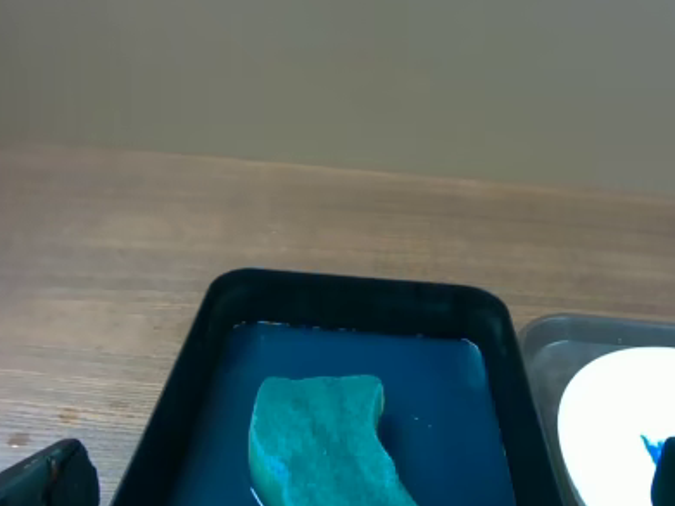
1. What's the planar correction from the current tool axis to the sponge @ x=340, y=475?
left: 1.5 centimetres / down: 11.9 centimetres
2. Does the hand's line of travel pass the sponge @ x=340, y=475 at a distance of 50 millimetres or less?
no
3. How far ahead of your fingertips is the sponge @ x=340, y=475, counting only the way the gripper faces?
11.3 centimetres
